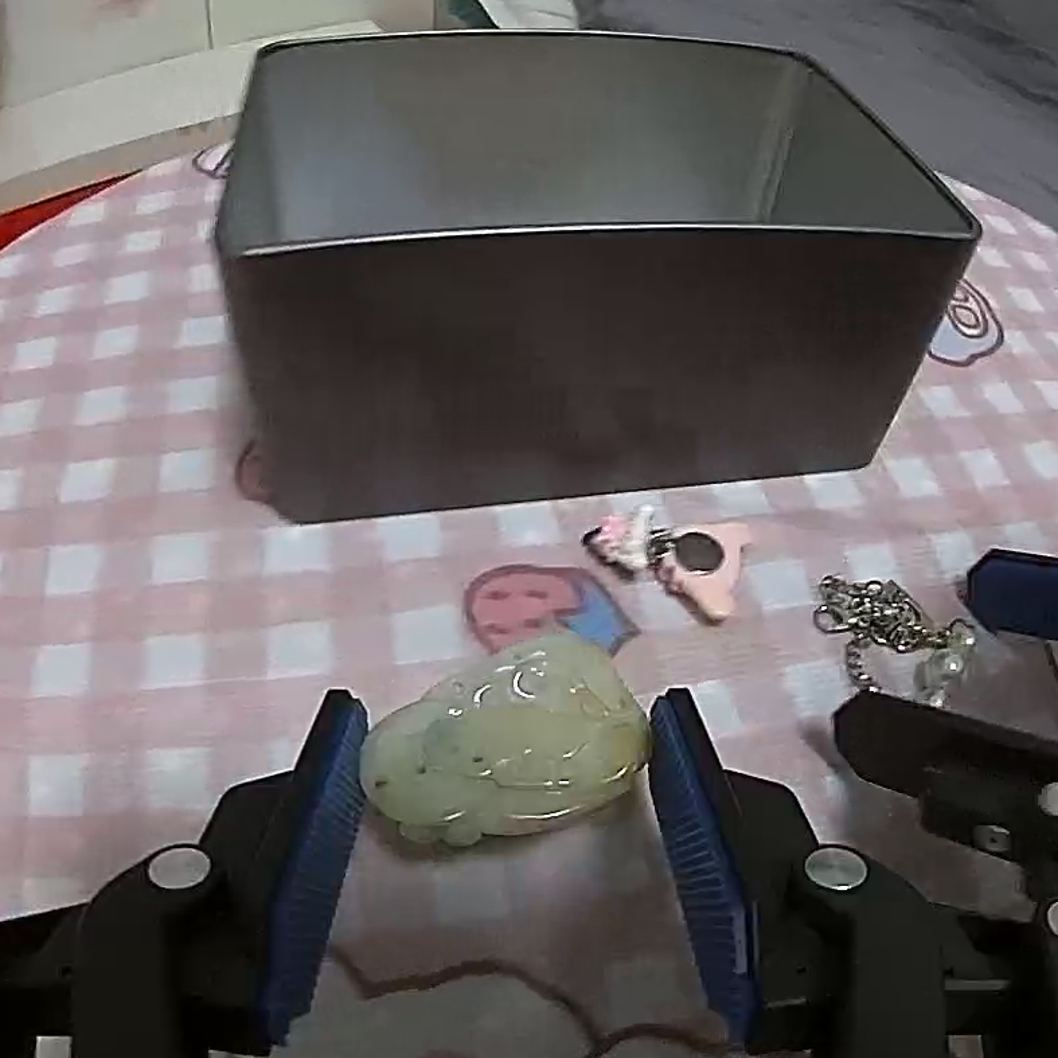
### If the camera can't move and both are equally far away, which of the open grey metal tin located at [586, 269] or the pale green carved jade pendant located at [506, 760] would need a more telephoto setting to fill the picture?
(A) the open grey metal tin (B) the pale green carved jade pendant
B

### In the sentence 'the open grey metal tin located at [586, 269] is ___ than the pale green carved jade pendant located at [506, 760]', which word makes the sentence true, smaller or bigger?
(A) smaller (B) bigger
B

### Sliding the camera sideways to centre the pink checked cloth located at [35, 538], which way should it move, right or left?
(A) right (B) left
B

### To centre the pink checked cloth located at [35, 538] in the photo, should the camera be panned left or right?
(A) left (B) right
A

